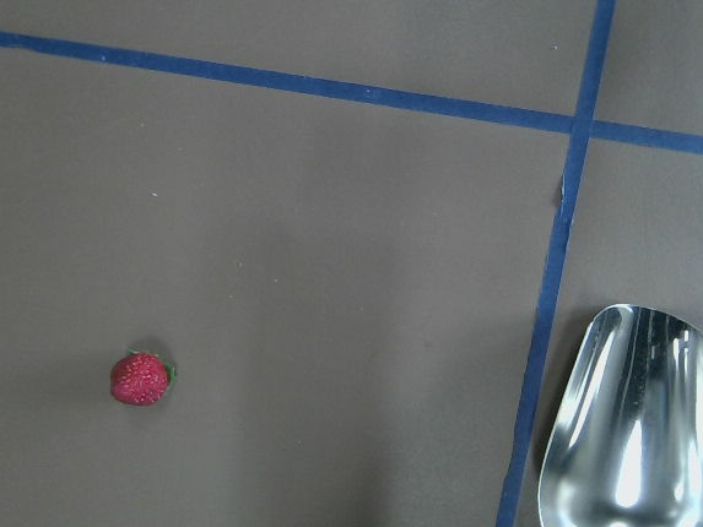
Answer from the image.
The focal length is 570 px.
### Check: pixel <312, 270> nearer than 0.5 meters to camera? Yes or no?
Yes

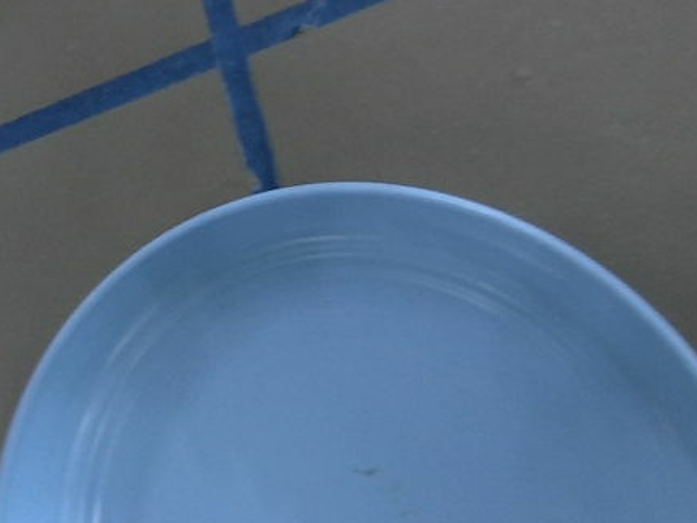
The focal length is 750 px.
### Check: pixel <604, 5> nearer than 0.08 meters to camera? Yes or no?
No

